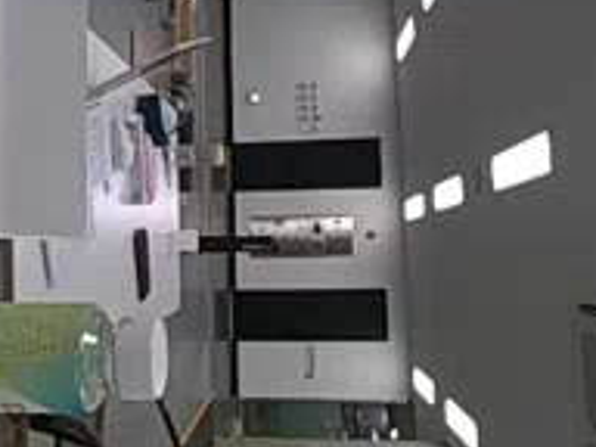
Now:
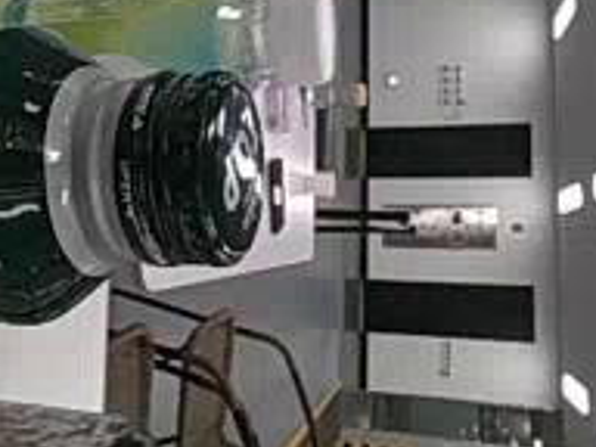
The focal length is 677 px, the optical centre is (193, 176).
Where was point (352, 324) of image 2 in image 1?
[222, 335]
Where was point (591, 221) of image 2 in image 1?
[432, 229]
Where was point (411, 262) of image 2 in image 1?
[275, 271]
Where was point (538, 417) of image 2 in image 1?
[393, 408]
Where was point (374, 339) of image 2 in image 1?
[243, 348]
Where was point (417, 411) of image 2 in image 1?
[285, 412]
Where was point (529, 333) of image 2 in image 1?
[383, 332]
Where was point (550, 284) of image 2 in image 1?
[401, 285]
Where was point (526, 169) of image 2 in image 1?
[376, 179]
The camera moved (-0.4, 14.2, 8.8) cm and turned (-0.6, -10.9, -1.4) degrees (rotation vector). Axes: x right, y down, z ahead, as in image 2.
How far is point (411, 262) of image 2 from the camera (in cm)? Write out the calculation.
In image 1: (275, 271)
Lens distortion: small
With the camera's turn undone = (275, 271) rotated by (0.6, 10.9, 1.4) degrees = (408, 271)
Shift in y = 271 − 262 = 9 px, too small to triangulate
Depth by eye ≈ 934.0 cm
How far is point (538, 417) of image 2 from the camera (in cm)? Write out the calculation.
In image 1: (393, 408)
Lens distortion: small
With the camera's turn undone = (393, 408) rotated by (0.6, 10.9, 1.4) degrees = (536, 425)
Shift in y = 425 − 417 = 8 px, too small to triangulate
Depth by eye ≈ 861.2 cm
